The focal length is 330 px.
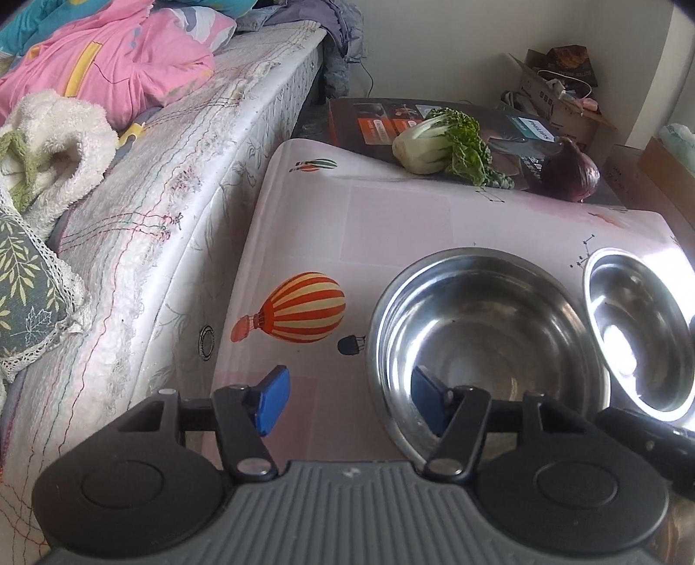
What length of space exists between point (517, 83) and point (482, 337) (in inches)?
69.04

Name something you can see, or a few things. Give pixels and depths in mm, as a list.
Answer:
- red onion (571, 174): 374 mm
- bed (174, 196): 265 mm
- pink tablecloth (391, 226): 298 mm
- bok choy (443, 144): 372 mm
- steel bowl (478, 339): 192 mm

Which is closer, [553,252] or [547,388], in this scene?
[547,388]

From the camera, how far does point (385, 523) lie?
0.046m

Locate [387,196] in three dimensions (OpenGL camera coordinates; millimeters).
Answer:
(39, 104, -323)

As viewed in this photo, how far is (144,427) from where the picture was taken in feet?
0.241

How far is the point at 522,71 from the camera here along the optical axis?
1176 millimetres

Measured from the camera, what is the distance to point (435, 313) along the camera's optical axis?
195mm

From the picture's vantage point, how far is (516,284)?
0.612 ft

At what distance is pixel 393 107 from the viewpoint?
0.560 m

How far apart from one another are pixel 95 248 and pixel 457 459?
0.284m

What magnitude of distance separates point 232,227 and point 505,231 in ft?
1.159

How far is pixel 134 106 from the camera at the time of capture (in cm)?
34.8

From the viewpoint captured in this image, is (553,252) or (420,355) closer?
(420,355)

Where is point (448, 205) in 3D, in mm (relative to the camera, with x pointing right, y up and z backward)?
(102, 95, -317)

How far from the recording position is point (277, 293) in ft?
0.838

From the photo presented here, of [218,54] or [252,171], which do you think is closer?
[252,171]

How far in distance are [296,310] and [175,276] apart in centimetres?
14.8
